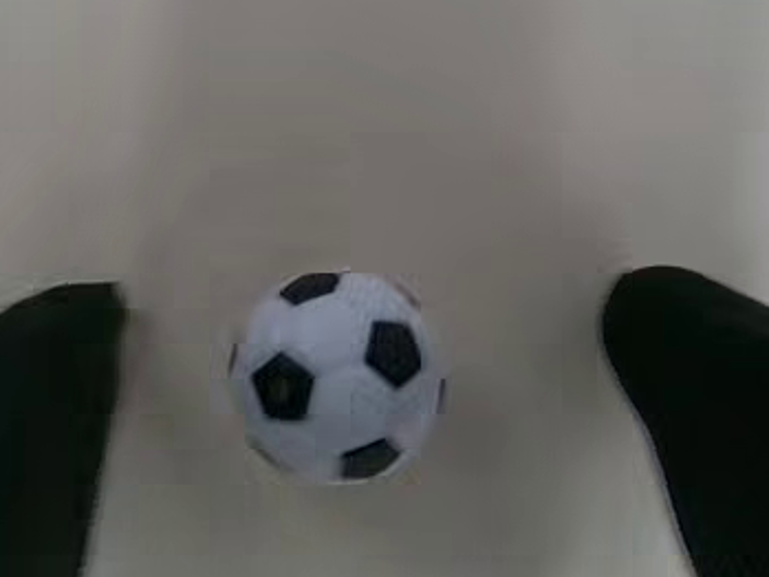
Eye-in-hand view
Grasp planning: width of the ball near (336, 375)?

2.1 centimetres

